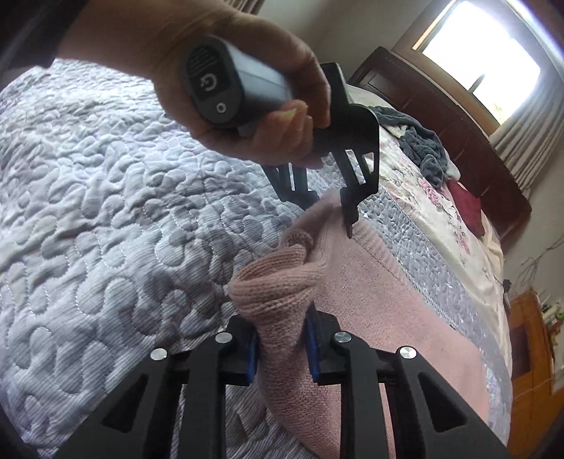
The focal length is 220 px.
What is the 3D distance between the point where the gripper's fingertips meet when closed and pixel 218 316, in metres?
0.046

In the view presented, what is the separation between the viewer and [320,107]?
12.4 cm

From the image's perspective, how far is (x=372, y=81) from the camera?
1239 mm

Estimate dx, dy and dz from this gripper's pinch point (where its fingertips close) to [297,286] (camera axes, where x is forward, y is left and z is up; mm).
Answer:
(-31, -6, 15)

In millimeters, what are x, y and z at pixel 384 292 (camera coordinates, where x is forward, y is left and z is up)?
(210, -110, -56)

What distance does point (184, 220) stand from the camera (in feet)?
0.515

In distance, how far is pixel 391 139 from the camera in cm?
84.5

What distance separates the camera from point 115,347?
79 millimetres

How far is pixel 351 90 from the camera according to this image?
104.0 centimetres

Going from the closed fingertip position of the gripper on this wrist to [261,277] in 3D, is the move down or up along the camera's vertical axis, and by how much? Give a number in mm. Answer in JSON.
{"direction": "up", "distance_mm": 19}

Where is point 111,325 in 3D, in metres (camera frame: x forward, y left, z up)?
(0.085, 0.094, -0.047)

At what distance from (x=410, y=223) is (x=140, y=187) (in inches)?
18.72

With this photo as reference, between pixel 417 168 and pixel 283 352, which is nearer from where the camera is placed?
pixel 283 352

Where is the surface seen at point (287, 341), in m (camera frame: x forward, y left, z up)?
(0.091, -0.002, -0.046)

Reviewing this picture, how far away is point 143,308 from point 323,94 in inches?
6.91

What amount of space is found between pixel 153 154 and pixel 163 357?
191 millimetres

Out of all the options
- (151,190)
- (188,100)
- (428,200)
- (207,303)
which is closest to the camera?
(188,100)

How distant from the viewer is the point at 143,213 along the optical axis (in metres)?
0.141

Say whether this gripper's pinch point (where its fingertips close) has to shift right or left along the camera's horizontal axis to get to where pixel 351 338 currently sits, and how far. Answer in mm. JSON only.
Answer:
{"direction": "right", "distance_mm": 27}

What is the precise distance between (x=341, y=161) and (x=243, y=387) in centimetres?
19.4

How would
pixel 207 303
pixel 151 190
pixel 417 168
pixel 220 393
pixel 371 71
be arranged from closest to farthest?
pixel 220 393 → pixel 207 303 → pixel 151 190 → pixel 417 168 → pixel 371 71

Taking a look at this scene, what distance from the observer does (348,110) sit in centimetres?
14.6

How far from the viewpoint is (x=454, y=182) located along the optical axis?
0.929m

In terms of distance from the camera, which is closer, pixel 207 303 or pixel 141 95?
pixel 207 303

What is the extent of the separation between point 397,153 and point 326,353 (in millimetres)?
863

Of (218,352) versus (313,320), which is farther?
(313,320)

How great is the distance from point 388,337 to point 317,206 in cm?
14.7
